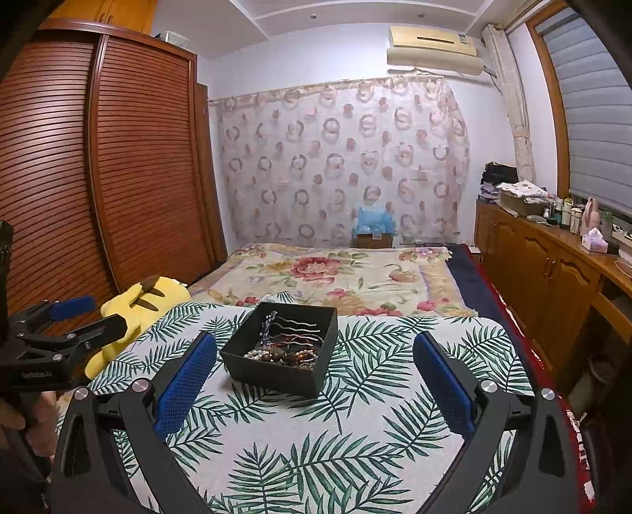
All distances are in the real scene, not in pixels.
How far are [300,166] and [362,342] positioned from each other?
1.98 meters

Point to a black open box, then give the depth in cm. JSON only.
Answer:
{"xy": [273, 374], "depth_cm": 26.7}

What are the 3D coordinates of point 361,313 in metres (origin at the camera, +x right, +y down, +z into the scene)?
(0.174, 0.173, 0.884)

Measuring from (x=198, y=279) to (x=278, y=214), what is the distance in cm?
118.3

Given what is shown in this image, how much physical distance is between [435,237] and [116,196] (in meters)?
2.29

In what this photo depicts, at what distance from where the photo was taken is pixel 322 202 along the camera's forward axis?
2138 millimetres

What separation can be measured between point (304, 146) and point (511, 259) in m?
1.89

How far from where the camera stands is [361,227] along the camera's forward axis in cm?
208.6

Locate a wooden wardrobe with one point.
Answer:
(98, 178)

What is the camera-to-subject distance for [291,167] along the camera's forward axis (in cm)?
205.9

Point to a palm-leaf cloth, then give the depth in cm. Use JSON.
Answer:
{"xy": [355, 426], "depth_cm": 22.6}

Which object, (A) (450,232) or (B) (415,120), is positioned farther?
(A) (450,232)

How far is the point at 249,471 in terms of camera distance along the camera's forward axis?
0.18 metres

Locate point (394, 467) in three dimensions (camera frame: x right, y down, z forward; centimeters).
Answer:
(7.8, 19.8, 17.0)

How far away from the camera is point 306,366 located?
12.16 inches

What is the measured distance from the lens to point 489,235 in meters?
1.61

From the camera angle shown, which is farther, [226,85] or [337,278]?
[226,85]

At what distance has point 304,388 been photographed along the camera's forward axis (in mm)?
264

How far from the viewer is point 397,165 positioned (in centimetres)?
188.0

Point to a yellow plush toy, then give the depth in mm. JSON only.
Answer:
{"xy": [134, 312], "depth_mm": 597}

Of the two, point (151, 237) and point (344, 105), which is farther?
point (344, 105)
